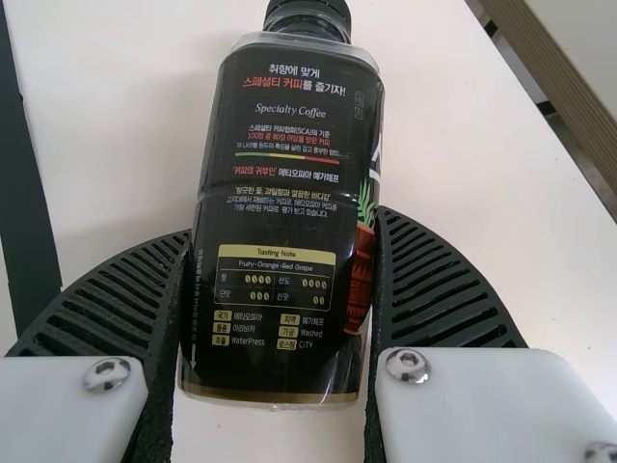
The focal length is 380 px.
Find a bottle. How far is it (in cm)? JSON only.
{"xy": [280, 267], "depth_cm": 9.8}
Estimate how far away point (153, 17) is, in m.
0.222
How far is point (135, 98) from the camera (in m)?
0.201
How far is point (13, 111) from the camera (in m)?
0.187
